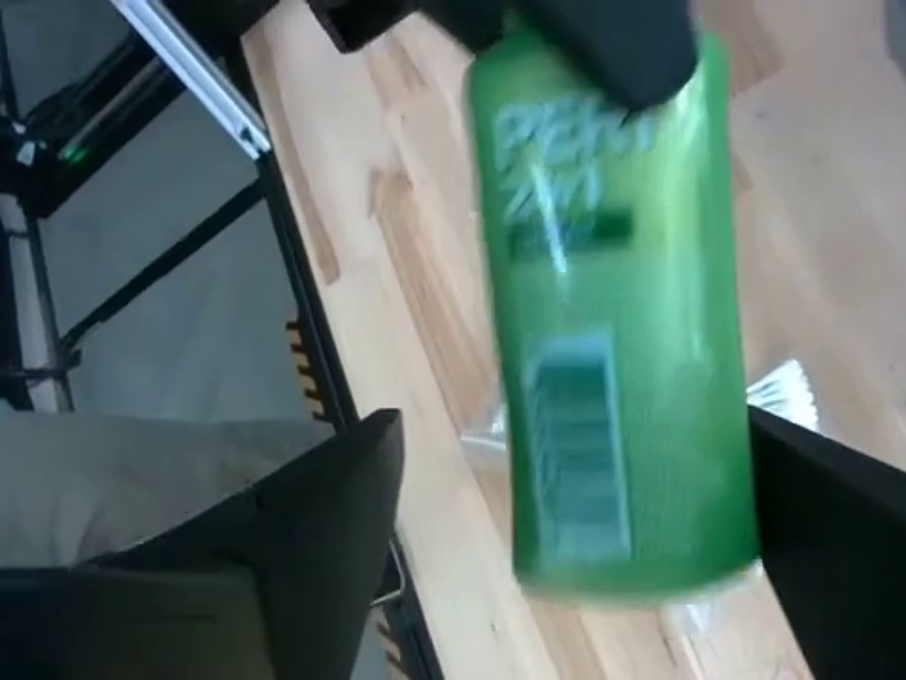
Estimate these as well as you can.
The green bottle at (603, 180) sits 4.8 cm from the gripper's fingertips.
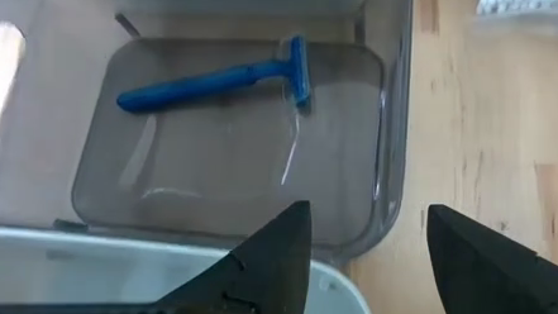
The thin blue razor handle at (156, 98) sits 17.7 cm from the gripper's fingertips.
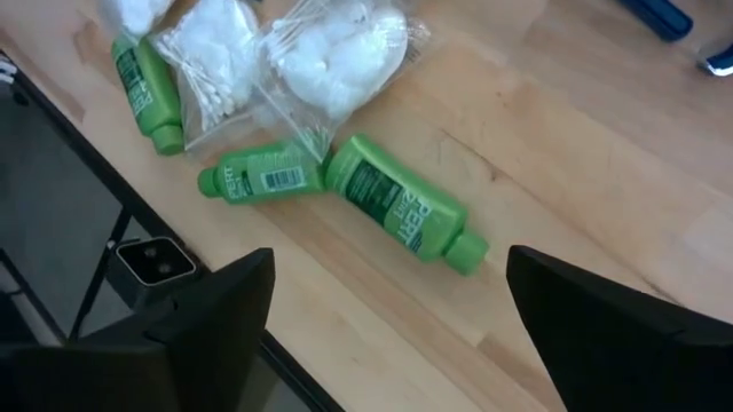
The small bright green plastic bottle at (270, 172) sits 14.6 cm from the gripper's fingertips.
